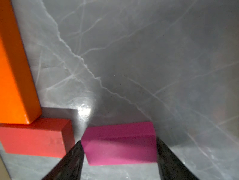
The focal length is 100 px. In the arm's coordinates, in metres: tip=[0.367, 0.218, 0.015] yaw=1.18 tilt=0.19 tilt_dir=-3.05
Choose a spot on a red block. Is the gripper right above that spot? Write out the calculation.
Red block: at (33, 139)
Going straight down, the gripper lands at: (115, 146)
Gap right in the picture ~ -0.070 m
Gap up in the picture ~ 0.012 m
Picture right, in the arm's axes = (cos(yaw), sin(yaw)) = (cos(1.18), sin(1.18)) = (0.381, 0.925)
Picture up, in the arm's axes = (-sin(yaw), cos(yaw)) = (-0.925, 0.381)
Move = gap right * picture right + gap up * picture up = -0.070 * (0.381, 0.925) + 0.012 * (-0.925, 0.381) = (-0.038, -0.060) m
New position = tip + move = (0.367, 0.218) + (-0.038, -0.060) = (0.329, 0.158) m
Length of the move = sqrt((-0.038)**2 + (-0.060)**2) = 0.071 m
Lined up (within 0.02 m)? 0.071 >= 0.02, so no
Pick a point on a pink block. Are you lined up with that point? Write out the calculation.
Pink block: at (118, 147)
Going straight down, the gripper lands at: (115, 146)
Gap right in the picture ~ 0.003 m
Gap up in the picture ~ 0.010 m
Picture right, in the arm's axes = (cos(yaw), sin(yaw)) = (cos(1.18), sin(1.18)) = (0.381, 0.925)
Picture up, in the arm's axes = (-sin(yaw), cos(yaw)) = (-0.925, 0.381)
Move = gap right * picture right + gap up * picture up = 0.003 * (0.381, 0.925) + 0.010 * (-0.925, 0.381) = (-0.008, 0.007) m
New position = tip + move = (0.367, 0.218) + (-0.008, 0.007) = (0.359, 0.225) m
Length of the move = sqrt((-0.008)**2 + 0.007**2) = 0.011 m
Lined up (within 0.02 m)? 0.011 < 0.02, so yes
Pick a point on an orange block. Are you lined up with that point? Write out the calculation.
Orange block: at (2, 62)
Going straight down, the gripper lands at: (115, 146)
Gap right in the picture ~ -0.074 m
Gap up in the picture ~ 0.072 m
Picture right, in the arm's axes = (cos(yaw), sin(yaw)) = (cos(1.18), sin(1.18)) = (0.381, 0.925)
Picture up, in the arm's axes = (-sin(yaw), cos(yaw)) = (-0.925, 0.381)
Move = gap right * picture right + gap up * picture up = -0.074 * (0.381, 0.925) + 0.072 * (-0.925, 0.381) = (-0.095, -0.041) m
New position = tip + move = (0.367, 0.218) + (-0.095, -0.041) = (0.272, 0.177) m
Length of the move = sqrt((-0.095)**2 + (-0.041)**2) = 0.103 m
Lined up (within 0.02 m)? 0.103 >= 0.02, so no
